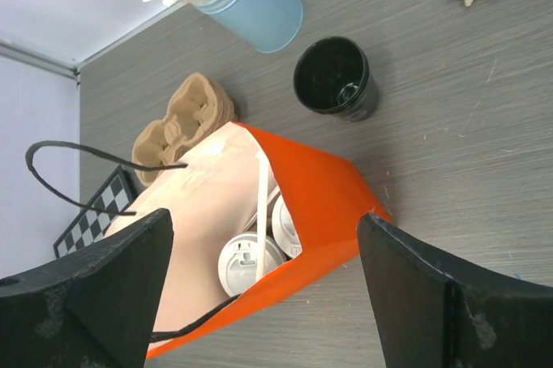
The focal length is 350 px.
<question>Along the viewing direction, how far away is the white stirrer at pixel 263,198, in centimeters? Answer in JSON.</question>
<answer>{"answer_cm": 28.8}</answer>
<question>Q: lateral offset of the white stirrer at pixel 263,198 from the end effector's fingertips. (in centimeters) Answer in JSON. Count right as positive.</question>
<answer>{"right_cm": -0.3}</answer>
<question>How far across, left or right, is the open black cup at pixel 334,78 from the jaws, in centimeters? Answer in JSON. Use signs: + is right.</question>
<answer>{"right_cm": 8.7}</answer>
<question>Along the approach vector, what's the offset from the TCP to the open black cup at pixel 334,78, in centimeters? Answer in JSON.</question>
<answer>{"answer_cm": 31.4}</answer>
